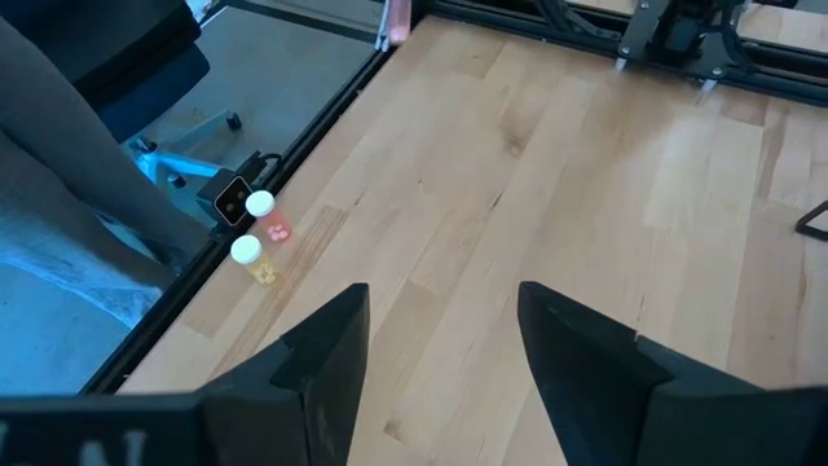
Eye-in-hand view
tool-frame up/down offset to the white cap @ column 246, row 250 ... down 10 cm
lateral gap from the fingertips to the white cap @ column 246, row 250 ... left 16 cm
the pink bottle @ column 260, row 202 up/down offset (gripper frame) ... down 6 cm
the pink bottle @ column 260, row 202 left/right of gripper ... left
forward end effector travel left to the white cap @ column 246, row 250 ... 26 cm
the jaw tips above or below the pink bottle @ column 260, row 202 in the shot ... below
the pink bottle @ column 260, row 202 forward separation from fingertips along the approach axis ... 30 cm
